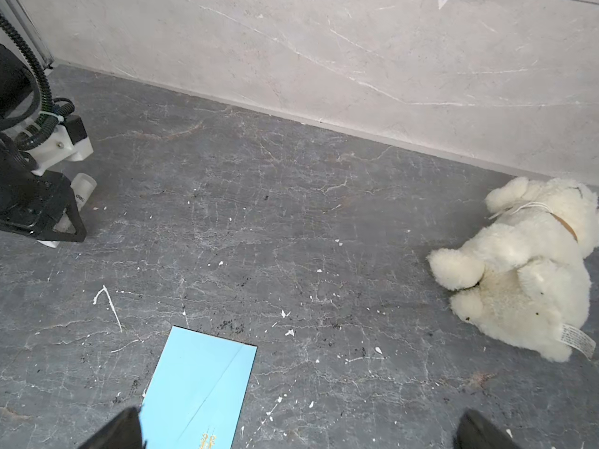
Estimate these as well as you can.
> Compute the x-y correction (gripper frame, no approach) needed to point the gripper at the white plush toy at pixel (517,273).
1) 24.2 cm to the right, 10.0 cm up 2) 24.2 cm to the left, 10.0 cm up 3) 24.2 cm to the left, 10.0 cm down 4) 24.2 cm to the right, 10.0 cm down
4) 24.2 cm to the right, 10.0 cm down
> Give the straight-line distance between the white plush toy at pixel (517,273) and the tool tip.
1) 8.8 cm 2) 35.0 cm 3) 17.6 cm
2) 35.0 cm
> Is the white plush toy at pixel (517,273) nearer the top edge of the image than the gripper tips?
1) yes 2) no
1) yes
